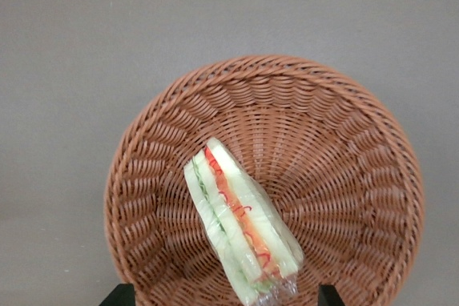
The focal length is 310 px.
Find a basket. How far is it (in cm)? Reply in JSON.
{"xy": [331, 155], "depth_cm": 31.4}
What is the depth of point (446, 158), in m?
0.331
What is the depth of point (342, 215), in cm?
32.7
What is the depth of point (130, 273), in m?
0.292
